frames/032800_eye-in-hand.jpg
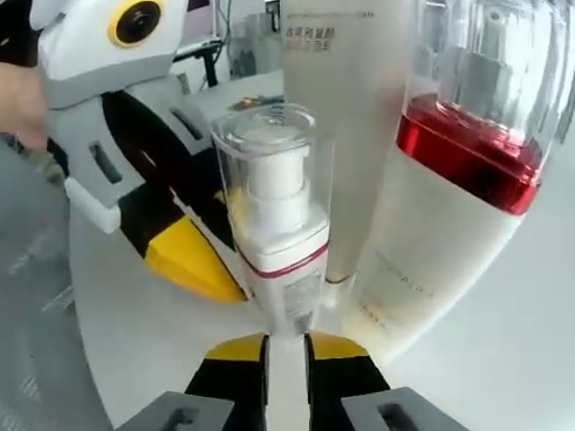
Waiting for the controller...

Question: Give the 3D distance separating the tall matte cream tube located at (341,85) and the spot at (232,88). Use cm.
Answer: About 59.3 cm.

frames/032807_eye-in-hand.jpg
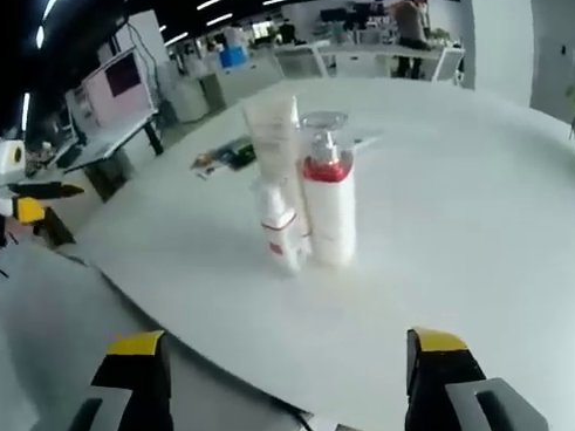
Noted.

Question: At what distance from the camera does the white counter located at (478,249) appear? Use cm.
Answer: I'd estimate 24.6 cm.

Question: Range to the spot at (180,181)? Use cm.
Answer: Around 53.2 cm.

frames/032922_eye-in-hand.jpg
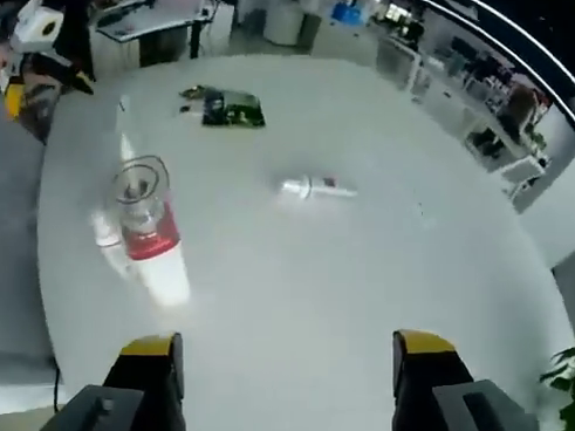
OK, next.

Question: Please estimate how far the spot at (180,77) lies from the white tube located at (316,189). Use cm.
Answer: Roughly 47.3 cm in a straight line.

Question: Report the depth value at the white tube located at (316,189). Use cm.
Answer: 34.5 cm or so.

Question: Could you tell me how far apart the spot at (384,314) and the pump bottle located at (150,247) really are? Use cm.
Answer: I get 27.7 cm.

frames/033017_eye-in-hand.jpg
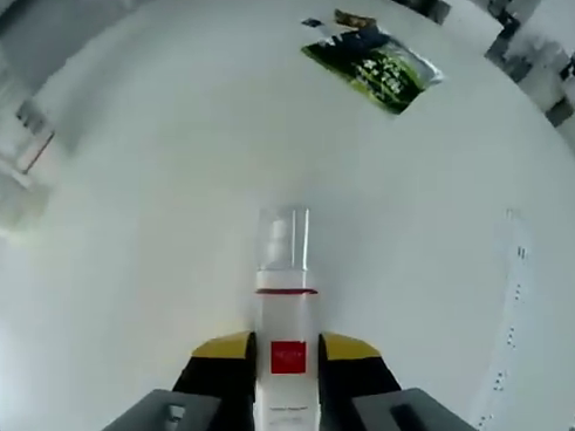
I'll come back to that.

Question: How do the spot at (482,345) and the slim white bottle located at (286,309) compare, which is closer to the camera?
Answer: The slim white bottle located at (286,309), I think.

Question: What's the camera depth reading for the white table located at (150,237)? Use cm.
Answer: Around 13.2 cm.

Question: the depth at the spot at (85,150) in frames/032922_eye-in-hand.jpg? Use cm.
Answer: Its depth is about 31.6 cm.

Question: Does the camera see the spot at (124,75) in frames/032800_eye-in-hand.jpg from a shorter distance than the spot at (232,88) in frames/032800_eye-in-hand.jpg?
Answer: yes

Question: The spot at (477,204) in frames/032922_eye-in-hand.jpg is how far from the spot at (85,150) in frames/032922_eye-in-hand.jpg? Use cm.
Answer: Close to 88.8 cm.

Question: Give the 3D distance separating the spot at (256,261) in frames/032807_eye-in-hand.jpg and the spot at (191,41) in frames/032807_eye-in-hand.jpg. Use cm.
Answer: It comes to 635.1 cm.

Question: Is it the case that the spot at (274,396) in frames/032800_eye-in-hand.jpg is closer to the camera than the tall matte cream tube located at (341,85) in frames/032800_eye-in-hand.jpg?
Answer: no

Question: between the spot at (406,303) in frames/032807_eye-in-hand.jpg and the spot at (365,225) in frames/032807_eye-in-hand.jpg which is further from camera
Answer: The spot at (365,225) in frames/032807_eye-in-hand.jpg, it's more distant.

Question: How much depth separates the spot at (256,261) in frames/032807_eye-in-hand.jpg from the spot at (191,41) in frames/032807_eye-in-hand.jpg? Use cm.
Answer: Around 420.2 cm deeper.

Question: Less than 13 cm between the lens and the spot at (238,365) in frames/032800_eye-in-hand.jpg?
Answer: yes

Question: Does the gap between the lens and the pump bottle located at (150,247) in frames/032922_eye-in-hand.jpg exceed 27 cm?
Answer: no

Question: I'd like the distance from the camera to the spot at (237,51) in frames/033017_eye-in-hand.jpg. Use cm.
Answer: I'd say 20.1 cm.

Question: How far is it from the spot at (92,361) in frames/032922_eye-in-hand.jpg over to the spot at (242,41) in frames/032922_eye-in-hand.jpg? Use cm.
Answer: About 401.6 cm.

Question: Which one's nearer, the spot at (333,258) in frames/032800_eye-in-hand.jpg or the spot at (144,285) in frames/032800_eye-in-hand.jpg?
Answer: Should be the spot at (333,258) in frames/032800_eye-in-hand.jpg.

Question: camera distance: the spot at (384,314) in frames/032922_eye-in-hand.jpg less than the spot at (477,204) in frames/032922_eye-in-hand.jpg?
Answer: yes

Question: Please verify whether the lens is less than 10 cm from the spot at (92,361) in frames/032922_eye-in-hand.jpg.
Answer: no

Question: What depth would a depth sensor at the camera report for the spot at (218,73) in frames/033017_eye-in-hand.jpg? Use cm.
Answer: Roughly 18.6 cm from the viewpoint.

